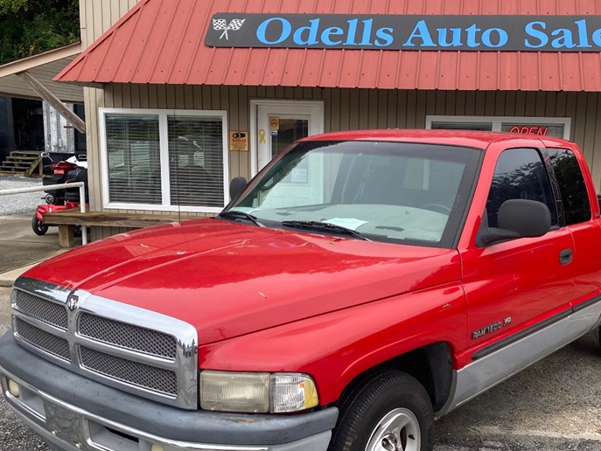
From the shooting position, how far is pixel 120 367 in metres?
2.71

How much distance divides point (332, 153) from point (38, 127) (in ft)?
95.0

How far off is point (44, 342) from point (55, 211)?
8742 millimetres

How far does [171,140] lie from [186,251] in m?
7.46

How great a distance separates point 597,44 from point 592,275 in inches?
195

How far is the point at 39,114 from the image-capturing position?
30.2 metres

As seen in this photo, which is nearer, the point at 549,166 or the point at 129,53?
the point at 549,166

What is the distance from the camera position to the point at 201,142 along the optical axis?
10.4m

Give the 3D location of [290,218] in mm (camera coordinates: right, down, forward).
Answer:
(-58, -40, 3863)

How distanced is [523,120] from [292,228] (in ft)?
21.7

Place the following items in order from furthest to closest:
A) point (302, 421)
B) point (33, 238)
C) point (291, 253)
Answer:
1. point (33, 238)
2. point (291, 253)
3. point (302, 421)

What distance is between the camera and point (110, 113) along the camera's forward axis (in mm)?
10608

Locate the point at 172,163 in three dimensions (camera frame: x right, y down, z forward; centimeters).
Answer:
(-193, -93, 1043)

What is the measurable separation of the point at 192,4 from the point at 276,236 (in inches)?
279

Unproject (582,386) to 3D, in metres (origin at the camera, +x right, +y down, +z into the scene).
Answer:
(2.18, 1.25, 4.98)

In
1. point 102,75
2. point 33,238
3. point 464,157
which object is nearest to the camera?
point 464,157

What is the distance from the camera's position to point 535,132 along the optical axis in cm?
919

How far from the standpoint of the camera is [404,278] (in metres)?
3.00

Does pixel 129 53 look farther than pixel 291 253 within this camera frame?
Yes

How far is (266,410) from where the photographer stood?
249 cm

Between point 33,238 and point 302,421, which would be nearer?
point 302,421

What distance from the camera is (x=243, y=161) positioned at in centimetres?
1024

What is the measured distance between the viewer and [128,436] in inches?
105
